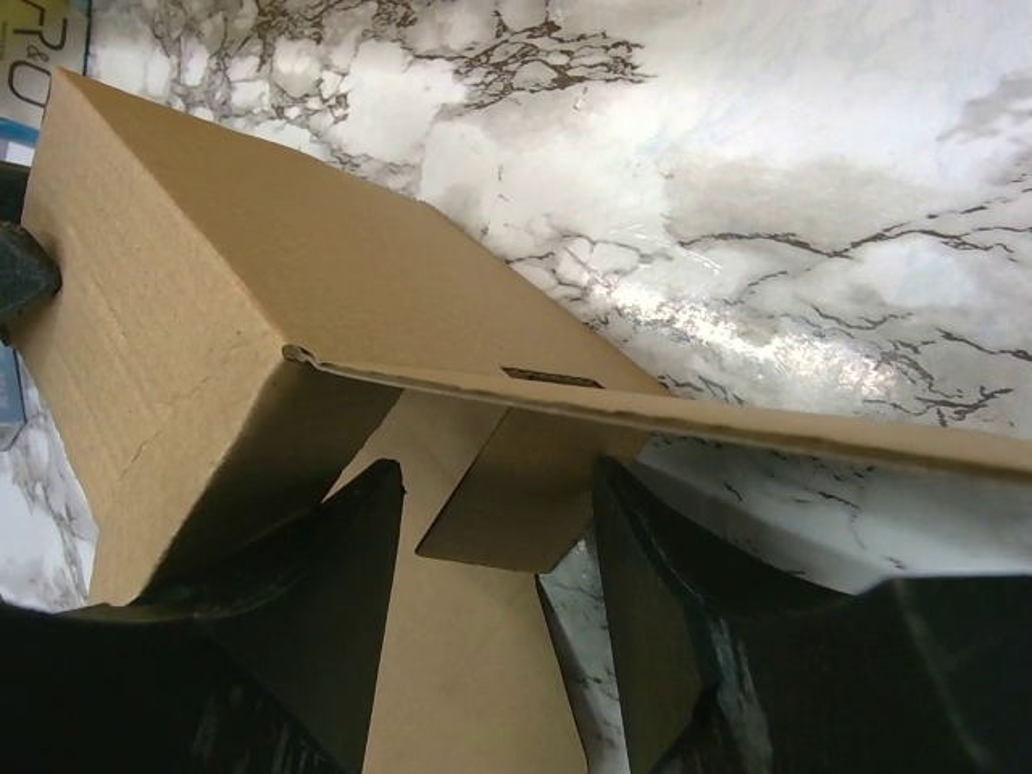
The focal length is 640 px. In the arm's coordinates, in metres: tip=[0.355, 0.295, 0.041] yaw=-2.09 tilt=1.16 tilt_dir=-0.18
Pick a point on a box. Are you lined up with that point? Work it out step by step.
Box: at (266, 323)
Where the gripper would land if lowered vertically: (494, 474)
Offset right in the image ≈ 0.025 m, ignoring height (the point only appears left of the landing spot because of the viewpoint)
Offset up in the image ≈ 0.015 m
Image right, in the arm's axes = (cos(yaw), sin(yaw)) = (cos(-2.09), sin(-2.09)) = (-0.496, -0.868)
Image up, in the arm's axes = (-sin(yaw), cos(yaw)) = (0.868, -0.496)
Move = offset right * image right + offset up * image up = 0.025 * (-0.496, -0.868) + 0.015 * (0.868, -0.496) = (0.001, -0.029) m
New position = tip + move = (0.355, 0.295) + (0.001, -0.029) = (0.356, 0.266) m
Length of the move = sqrt(0.001^2 + (-0.029)^2) = 0.029 m
Lined up (within 0.02 m)? 0.029 >= 0.02, so no
